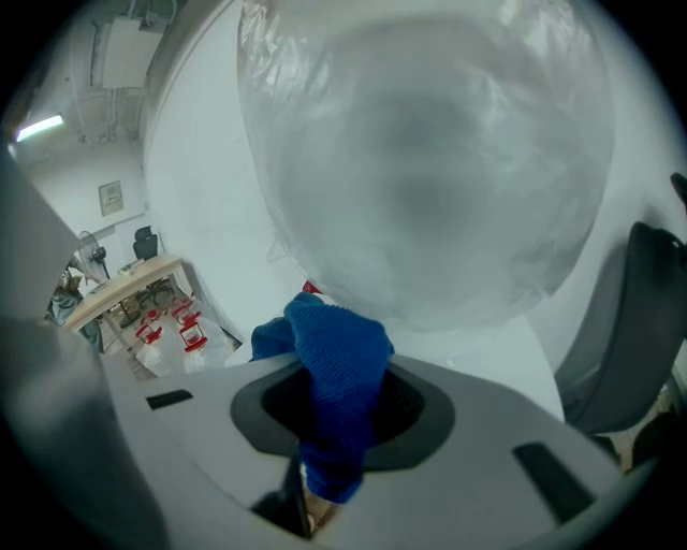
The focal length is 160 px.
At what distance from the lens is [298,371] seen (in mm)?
71

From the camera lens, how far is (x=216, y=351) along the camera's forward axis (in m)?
0.581

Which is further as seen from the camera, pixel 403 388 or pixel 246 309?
pixel 246 309

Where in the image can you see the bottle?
(428, 161)

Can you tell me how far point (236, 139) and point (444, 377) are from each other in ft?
2.033

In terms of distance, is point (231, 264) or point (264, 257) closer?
point (264, 257)

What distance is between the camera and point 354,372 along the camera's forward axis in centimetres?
7.5

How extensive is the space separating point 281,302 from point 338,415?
47.9 cm

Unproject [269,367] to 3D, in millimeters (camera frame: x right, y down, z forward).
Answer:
(-38, 51, 74)

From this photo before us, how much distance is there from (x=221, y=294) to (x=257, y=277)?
49.2 centimetres

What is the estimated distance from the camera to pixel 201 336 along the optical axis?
566mm

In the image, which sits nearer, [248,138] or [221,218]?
[248,138]

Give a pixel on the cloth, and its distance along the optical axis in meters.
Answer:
(337, 366), 0.075 meters

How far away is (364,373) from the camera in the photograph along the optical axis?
0.246 ft

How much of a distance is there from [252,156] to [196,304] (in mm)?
1048

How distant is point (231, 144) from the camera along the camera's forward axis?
0.352 m

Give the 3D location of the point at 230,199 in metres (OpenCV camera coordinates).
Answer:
(-0.364, -0.231, 0.436)

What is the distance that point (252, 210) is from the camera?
0.405m

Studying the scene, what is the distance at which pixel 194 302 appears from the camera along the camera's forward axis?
0.858m
